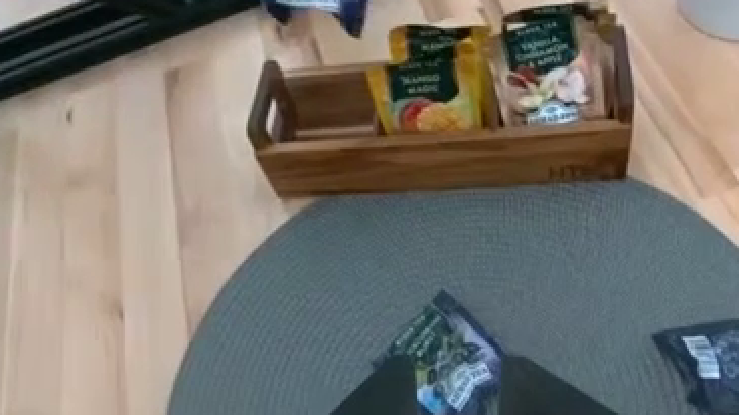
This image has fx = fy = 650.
How far do you reckon the surface at (x=87, y=190) is from the surface at (x=301, y=196)? (in centimetres)
18.9 cm

Please tell me the depth of the surface at (x=87, y=190) as seen from the camera. (in centimetres)
54.0 cm

Estimate the camera's range to the surface at (x=532, y=232). (in centimetres)
41.7 cm

In the actual world, the surface at (x=95, y=107) is how far from the surface at (x=697, y=206)? (in centimetres)
49.6 cm

How far into the scene is the surface at (x=556, y=150), counting from the camera? (in centimetres)
41.0 cm

Estimate how far from the lens the surface at (x=713, y=146) is. (in centimetres)
42.4 cm

